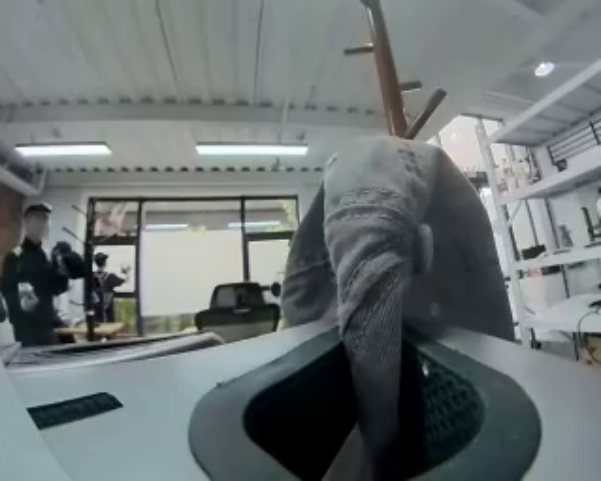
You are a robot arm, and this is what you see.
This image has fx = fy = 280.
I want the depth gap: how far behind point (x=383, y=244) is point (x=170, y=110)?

about 2.49 meters

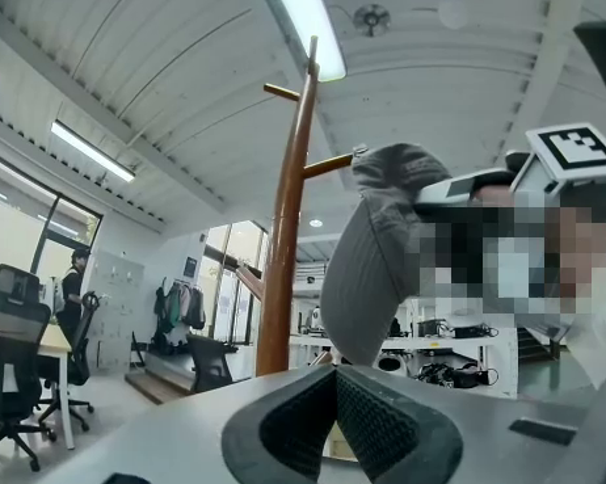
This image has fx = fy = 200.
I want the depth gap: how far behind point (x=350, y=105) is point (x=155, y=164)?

about 0.57 meters

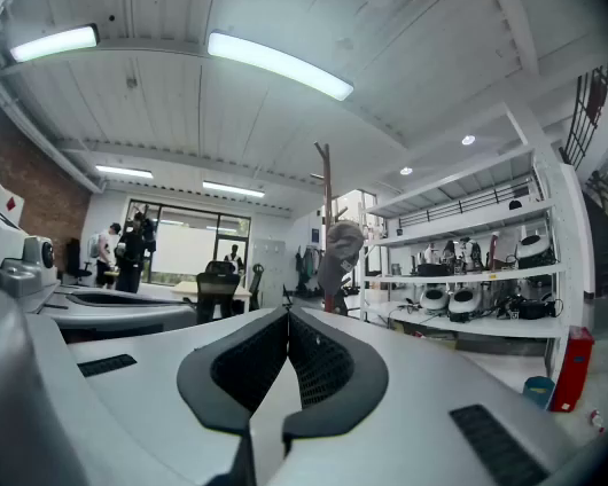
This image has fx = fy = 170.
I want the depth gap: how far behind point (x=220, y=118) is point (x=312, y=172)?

about 1.37 meters

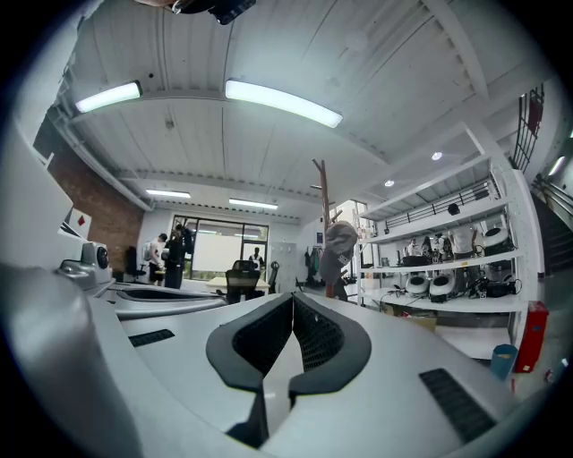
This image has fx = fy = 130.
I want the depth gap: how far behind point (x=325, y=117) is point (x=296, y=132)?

about 0.54 meters

